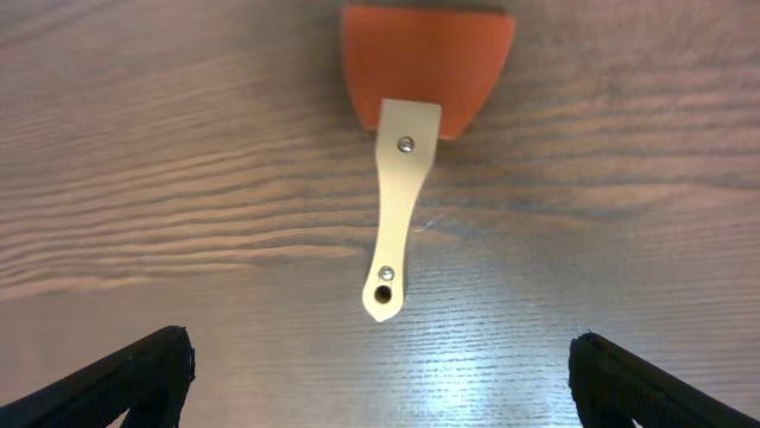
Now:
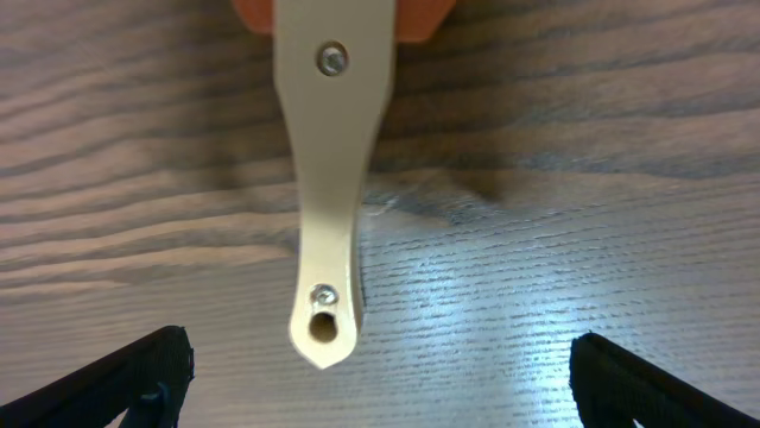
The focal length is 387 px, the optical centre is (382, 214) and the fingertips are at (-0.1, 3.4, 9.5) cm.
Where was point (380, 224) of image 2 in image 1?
[421, 237]
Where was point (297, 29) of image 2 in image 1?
[389, 128]
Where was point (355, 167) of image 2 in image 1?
[412, 199]
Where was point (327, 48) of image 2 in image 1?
[403, 138]
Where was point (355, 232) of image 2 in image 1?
[407, 239]
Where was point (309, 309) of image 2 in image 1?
[376, 282]
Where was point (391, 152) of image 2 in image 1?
[430, 195]
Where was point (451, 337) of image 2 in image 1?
[460, 313]
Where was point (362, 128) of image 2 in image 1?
[417, 179]
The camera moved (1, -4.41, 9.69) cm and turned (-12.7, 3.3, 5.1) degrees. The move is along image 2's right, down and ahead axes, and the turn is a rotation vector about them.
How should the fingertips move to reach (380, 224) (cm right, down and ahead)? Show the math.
Match in image 1: (421, 237)
Lens distortion: small
Corrected for the turn = (421, 237) rotated by (12.7, -3.3, -5.1) degrees = (397, 148)
Parallax in y = 148 - 224 = -76 px
Pixels from centre = 148 - 214 = -66 px
Depth = (focal length * move down - pixels from centre * move ahead) / parallax = (387 * (-4.41) - (-66) * 9.69) / (-76) = (-1706.67 - (-639.54)) / (-76) = -1067.13 / (-76) = 14.0 cm
Right of the camera = (x - centre x) * depth / focal length = (380 - 382) * 14.0 / 387 = -0.1 cm
Down from the camera = (y - centre y) * depth / focal length = (224 - 214) * 14.0 / 387 = 0.4 cm
Offset = (right, down, depth) - fingertips = (-0.1, 0.4, 14.0) - (-0.1, 3.4, 9.5) = (0.0, -3.0, 4.5) cm
Between the fingers? no
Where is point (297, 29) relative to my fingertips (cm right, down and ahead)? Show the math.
Match in image 1: (389, 128)
Lens distortion: small
Corrected for the turn = (389, 128) rotated by (12.7, -3.3, -5.1) degrees = (354, 32)
Parallax in x = 354 - 297 = 57 px
Pixels from centre = 354 - 382 = -28 px
Depth = (focal length * move right - pixels from centre * move ahead) / parallax = (387 * 1 - (-28) * 9.69) / 57 = (387 - (-271.32)) / 57 = 658.32 / 57 = 11.5 cm
Right of the camera = (x - centre x) * depth / focal length = (297 - 382) * 11.5 / 387 = -2.5 cm
Down from the camera = (y - centre y) * depth / focal length = (29 - 214) * 11.5 / 387 = -5.5 cm
Offset = (right, down, depth) - fingertips = (-2.5, -5.5, 11.5) - (-0.1, 3.4, 9.5) = (-2.4, -8.9, 2.0) cm
Between the fingers? no
